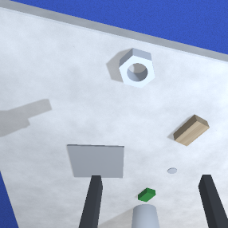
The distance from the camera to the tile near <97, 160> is 39cm.
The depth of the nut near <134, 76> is 26cm.
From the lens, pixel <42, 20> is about 23cm away.
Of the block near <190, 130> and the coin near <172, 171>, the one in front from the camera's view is the block.
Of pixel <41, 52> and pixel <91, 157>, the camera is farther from pixel <91, 157>.
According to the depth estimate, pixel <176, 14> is 96cm from the camera.
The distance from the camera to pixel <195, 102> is 29cm.
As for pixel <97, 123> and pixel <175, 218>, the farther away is pixel <175, 218>.
